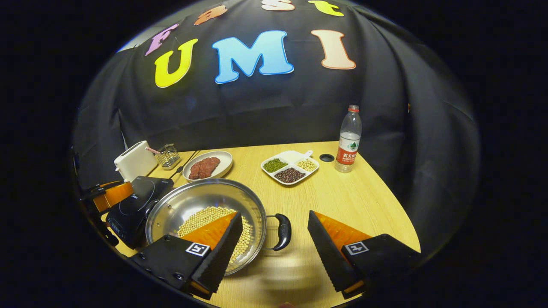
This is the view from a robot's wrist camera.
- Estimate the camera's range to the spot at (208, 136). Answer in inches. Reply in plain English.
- That's 26.4 inches.
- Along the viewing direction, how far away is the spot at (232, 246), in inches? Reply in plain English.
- Its depth is about 3.7 inches.
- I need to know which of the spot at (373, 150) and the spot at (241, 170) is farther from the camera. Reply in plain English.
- The more distant is the spot at (373, 150).
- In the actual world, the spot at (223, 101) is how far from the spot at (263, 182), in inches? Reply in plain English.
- That's roughly 18.4 inches.
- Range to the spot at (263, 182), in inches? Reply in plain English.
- Roughly 15.9 inches.
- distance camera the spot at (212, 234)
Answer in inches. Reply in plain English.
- The camera is 3.6 inches from the spot at (212, 234).
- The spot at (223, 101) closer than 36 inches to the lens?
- yes
